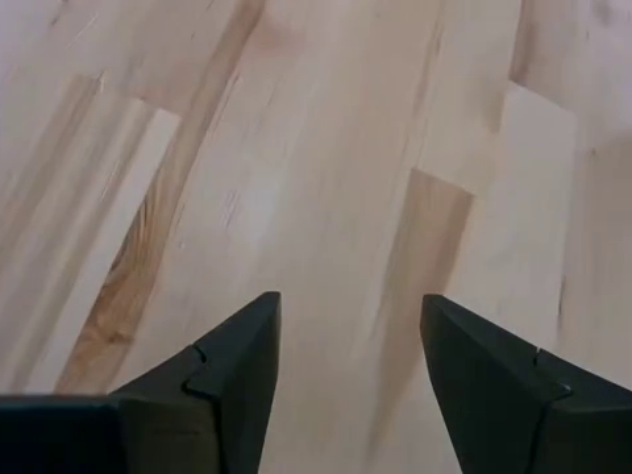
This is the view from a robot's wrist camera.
More than 240 millimetres between the camera and pixel (552,342)? Write 1 for yes and 0 for no.
0
What's the depth of pixel (406,30) in this frame in millimetres? A rough figure will do. Spell it out.
One hundred ninety-eight millimetres
How far does the camera sit from pixel (593,158) in millimetres? A rough figure will do. Spell it out.
Two hundred eight millimetres
Depth of pixel (300,159) from the viewer in millimetres? A rough figure will do. Spell it out.
One hundred sixty-eight millimetres
